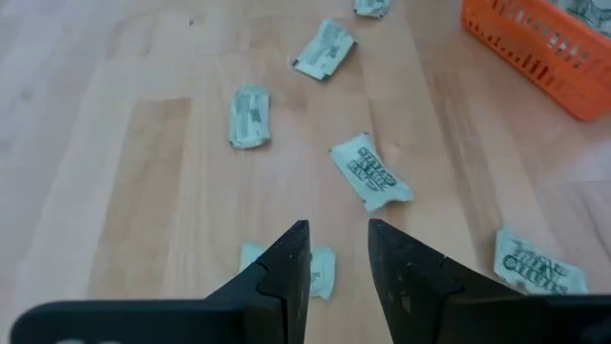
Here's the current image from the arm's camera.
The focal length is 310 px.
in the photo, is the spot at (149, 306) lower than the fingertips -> Yes.
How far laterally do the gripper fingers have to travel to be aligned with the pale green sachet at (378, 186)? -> Right 3 centimeters.
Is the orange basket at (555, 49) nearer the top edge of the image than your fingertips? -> Yes.
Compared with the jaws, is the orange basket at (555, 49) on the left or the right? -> Right.
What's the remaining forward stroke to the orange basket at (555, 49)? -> 12 centimeters.
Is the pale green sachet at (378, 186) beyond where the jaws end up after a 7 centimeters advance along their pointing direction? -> Yes.
